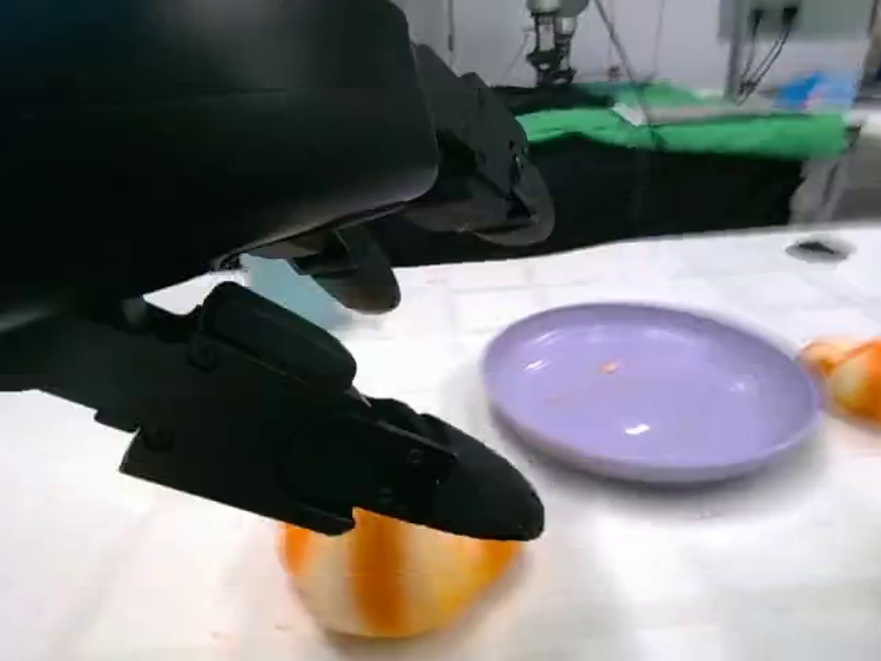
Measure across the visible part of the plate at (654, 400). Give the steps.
Physical size ≈ 18.9 cm
Edge pixels: (480, 369), (819, 421)
Apparent size = √((819 - 480)² + (421 - 369)²) = 343 px
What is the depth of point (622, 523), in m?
0.260
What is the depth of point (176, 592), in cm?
23.7
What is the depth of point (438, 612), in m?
0.207
